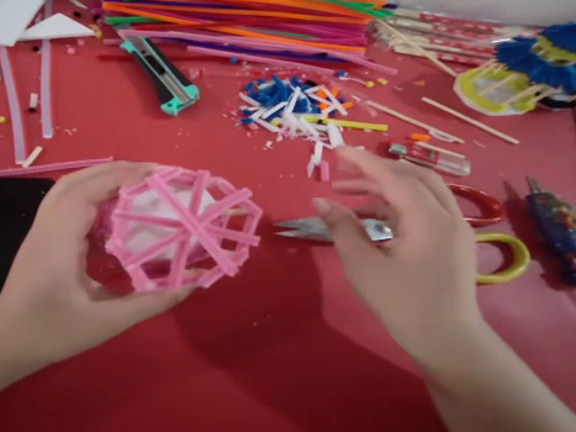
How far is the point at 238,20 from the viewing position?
15.41 inches

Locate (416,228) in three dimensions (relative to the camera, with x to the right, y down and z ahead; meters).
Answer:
(0.062, 0.007, 0.227)

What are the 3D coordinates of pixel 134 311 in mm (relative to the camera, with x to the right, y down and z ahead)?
(-76, 63, 188)

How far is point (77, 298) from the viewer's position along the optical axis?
0.568 feet

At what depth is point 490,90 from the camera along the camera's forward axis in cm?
47.4

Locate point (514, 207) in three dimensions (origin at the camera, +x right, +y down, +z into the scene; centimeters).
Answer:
(19.6, -1.4, 42.0)

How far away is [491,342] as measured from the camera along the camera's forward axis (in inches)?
9.33

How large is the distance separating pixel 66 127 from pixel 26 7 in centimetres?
20.5

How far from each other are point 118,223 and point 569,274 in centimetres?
38.0

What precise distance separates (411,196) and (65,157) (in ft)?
0.839

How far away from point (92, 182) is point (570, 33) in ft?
1.474

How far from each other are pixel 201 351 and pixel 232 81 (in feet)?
1.050

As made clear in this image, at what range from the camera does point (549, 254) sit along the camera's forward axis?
0.409 m

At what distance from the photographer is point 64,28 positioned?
0.328 m

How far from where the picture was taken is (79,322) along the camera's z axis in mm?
176

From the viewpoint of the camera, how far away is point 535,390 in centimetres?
24.8

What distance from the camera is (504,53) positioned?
41.7cm
